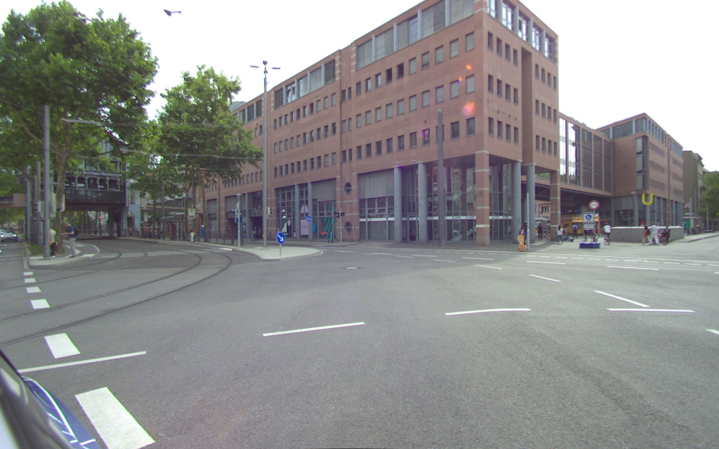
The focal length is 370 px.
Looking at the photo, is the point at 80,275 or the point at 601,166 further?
the point at 601,166

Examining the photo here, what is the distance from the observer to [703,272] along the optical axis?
12293mm

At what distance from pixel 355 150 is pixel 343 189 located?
4190mm

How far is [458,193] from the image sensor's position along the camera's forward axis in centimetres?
3173

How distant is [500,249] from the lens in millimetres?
27162

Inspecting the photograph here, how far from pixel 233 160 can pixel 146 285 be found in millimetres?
26714

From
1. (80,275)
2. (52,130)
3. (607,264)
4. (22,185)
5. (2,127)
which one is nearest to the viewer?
(80,275)

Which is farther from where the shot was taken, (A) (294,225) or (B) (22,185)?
(B) (22,185)

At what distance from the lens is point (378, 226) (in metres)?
36.5

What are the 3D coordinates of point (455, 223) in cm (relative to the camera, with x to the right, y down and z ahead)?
(967, 8, 3540)

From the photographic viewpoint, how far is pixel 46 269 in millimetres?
15828

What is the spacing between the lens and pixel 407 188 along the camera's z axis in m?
34.8

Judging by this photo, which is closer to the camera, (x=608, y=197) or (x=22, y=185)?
(x=22, y=185)

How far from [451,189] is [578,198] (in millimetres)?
43012

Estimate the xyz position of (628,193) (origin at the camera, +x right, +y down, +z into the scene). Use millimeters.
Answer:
(48651, -5114, 66197)

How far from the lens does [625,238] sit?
3621 centimetres

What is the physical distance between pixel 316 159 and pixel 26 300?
118 ft

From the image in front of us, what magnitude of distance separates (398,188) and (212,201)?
44192 millimetres

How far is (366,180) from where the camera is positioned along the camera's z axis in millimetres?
36939

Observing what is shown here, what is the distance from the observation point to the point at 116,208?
189 feet

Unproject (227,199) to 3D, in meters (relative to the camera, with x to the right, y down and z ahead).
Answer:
(-21.04, -3.85, 62.09)

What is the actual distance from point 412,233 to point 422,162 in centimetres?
629

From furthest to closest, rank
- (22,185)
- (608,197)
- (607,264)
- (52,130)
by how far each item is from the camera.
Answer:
(608,197), (22,185), (52,130), (607,264)
